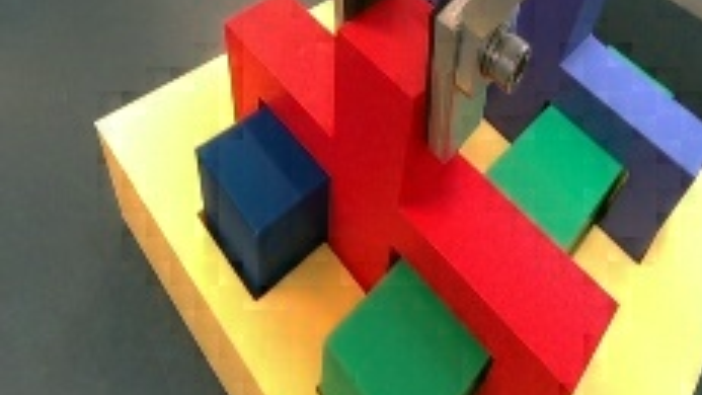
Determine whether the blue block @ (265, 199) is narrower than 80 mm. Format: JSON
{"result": true}
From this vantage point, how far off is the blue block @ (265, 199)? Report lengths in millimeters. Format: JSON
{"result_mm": 162}
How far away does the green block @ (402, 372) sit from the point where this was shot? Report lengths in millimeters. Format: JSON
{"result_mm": 139}
